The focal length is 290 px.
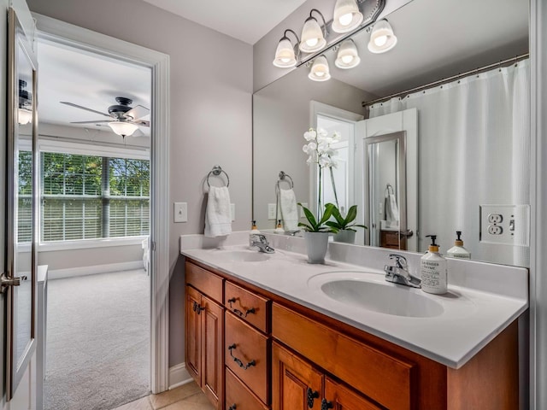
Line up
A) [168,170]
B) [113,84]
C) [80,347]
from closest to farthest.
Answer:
1. [168,170]
2. [80,347]
3. [113,84]

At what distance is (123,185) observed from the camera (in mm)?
5242

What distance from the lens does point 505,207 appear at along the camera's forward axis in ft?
3.38

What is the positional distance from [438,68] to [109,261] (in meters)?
5.39

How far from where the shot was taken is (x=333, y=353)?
0.87m

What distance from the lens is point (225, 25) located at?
6.66 ft

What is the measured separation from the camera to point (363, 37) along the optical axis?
1.52 metres

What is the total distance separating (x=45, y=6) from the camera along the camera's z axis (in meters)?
1.51

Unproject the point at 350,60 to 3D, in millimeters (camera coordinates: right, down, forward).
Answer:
(418, -783, 1587)

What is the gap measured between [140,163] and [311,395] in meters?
5.34

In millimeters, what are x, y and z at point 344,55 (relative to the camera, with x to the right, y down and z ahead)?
(390, -829, 1621)

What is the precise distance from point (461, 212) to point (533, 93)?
0.45 meters

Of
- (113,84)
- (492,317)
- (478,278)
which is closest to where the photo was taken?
(492,317)

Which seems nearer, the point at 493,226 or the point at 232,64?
the point at 493,226

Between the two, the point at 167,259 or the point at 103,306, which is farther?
the point at 103,306

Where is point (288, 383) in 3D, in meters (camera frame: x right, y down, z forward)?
(0.05, 0.64, 1.05)

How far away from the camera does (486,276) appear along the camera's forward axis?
103 cm

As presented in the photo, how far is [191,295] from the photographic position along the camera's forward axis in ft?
5.91

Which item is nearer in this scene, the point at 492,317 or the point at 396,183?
the point at 492,317

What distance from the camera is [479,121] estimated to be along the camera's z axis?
111 cm

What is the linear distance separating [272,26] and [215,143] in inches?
36.0

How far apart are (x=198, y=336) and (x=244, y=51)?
6.65 feet

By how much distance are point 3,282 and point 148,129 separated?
4.19 metres
